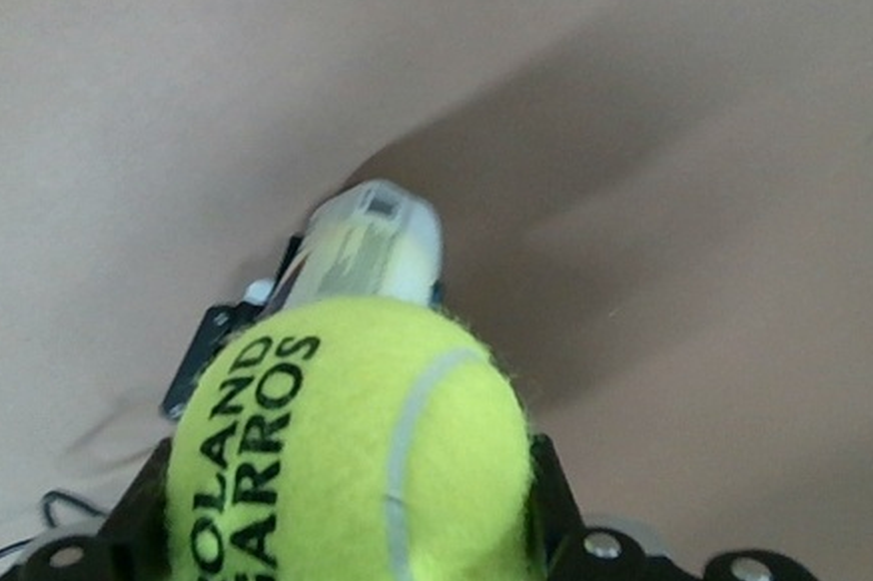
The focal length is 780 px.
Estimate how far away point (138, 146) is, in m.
0.43
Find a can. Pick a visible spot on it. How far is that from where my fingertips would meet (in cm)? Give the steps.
Where the fingertips would meet: pixel (355, 466), depth: about 16.4 cm
Can: pixel (362, 252), depth: about 35.1 cm
Forward = object depth - fingertip depth = 35.1 - 16.4 = 18.7 cm
Right of the fingertips: about -0.9 cm
Down from the fingertips: about -2.9 cm
Distance = sqrt(forward^2 + right^2 + down^2) = sqrt(18.7^2 + (-0.9)^2 + (-2.9)^2) = 18.9 cm
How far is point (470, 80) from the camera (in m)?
0.39
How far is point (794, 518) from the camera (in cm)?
49.5
